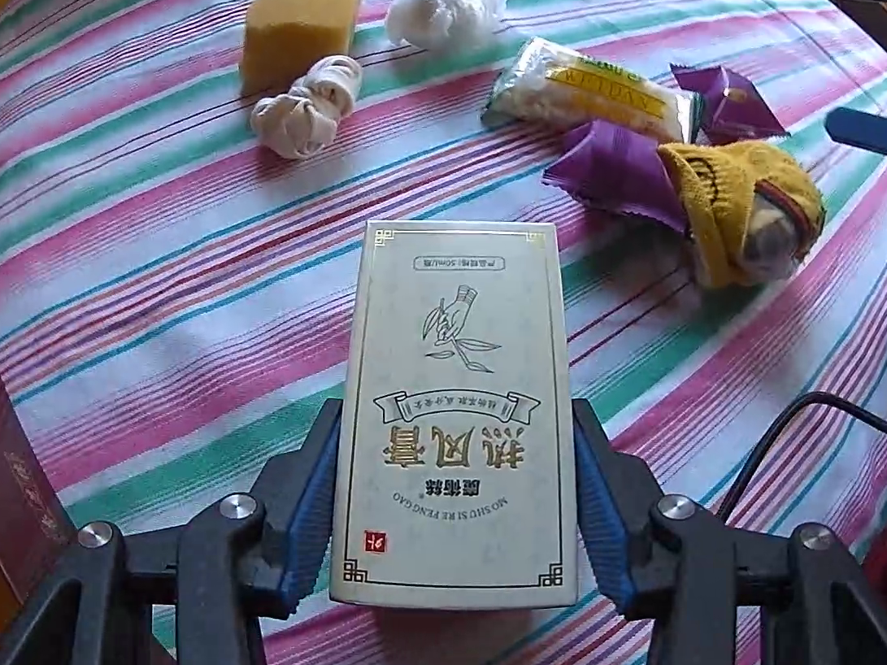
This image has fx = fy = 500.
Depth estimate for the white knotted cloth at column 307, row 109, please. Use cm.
About 18.8 cm.

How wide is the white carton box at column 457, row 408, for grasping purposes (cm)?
About 4.7 cm.

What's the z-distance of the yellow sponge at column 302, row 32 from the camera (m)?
About 0.206 m.

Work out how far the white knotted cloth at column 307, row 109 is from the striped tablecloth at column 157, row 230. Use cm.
About 8.0 cm.

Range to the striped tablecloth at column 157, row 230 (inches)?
About 7.0 in.

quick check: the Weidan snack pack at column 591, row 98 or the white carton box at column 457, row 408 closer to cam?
The white carton box.

